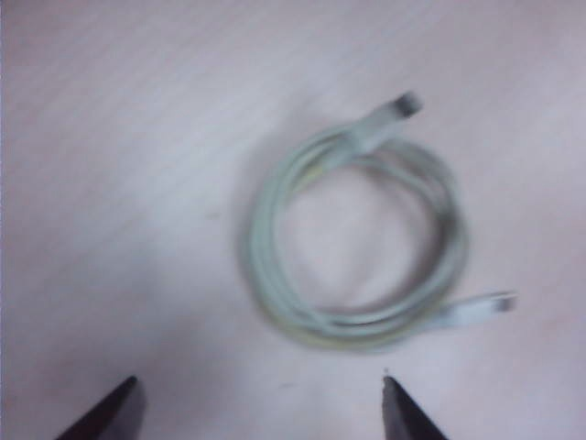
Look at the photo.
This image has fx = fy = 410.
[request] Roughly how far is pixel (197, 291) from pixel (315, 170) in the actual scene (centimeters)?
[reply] Roughly 5.5 centimeters.
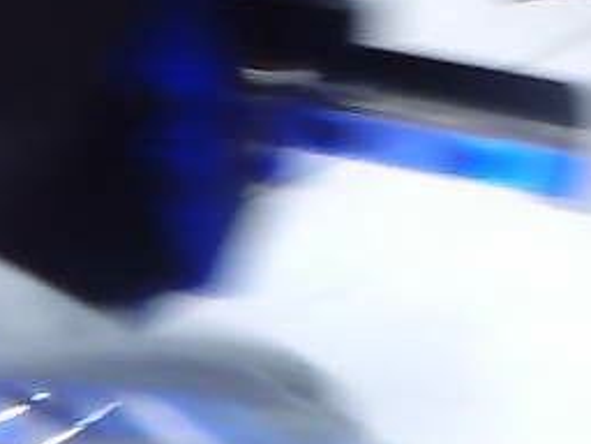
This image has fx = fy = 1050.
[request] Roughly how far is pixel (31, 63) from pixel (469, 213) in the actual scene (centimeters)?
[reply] Roughly 36.6 centimeters.
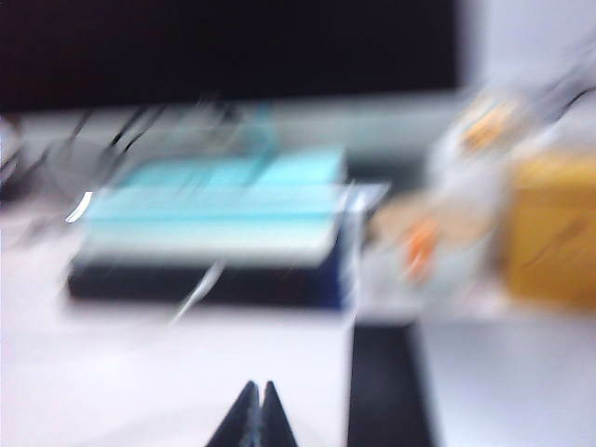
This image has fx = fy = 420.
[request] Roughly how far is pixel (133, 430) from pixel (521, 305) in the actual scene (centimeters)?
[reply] Roughly 30.2 centimeters.
